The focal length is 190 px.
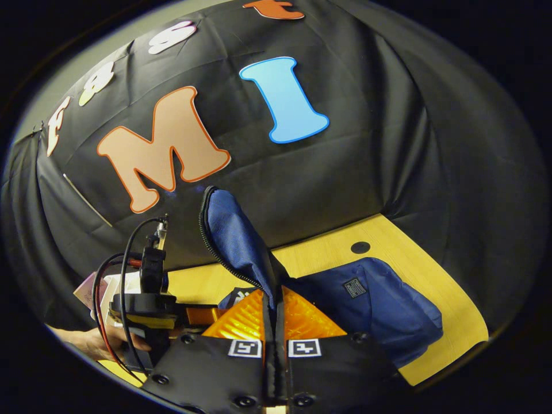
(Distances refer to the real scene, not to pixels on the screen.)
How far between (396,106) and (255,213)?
0.533 meters

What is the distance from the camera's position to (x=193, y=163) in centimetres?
39.5

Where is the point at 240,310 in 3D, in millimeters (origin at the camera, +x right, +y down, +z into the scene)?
(-23, 77, 101)

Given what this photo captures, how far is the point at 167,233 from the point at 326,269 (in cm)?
47.2

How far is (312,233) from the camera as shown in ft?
1.721

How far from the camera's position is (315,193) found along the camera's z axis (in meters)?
0.462

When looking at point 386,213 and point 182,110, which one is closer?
point 182,110

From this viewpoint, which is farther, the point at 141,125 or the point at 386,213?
the point at 386,213

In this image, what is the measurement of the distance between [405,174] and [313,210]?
31.5 centimetres

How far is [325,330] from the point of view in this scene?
7.9 cm

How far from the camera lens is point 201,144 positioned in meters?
0.380

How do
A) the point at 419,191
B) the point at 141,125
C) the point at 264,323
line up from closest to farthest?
the point at 264,323 < the point at 141,125 < the point at 419,191

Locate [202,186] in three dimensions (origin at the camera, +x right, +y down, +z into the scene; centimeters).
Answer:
(-18.2, -5.8, 42.6)

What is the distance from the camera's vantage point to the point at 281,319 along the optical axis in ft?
0.304

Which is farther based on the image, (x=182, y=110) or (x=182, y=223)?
(x=182, y=223)

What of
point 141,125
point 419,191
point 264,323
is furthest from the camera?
point 419,191

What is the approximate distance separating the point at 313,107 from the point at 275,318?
445mm

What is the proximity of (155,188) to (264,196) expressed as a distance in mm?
291

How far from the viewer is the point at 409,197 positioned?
476 millimetres

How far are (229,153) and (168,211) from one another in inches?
9.88

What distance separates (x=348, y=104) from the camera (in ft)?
1.197

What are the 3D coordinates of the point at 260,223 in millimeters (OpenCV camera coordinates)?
(-41, 50, 491)

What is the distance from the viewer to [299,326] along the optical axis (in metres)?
0.085
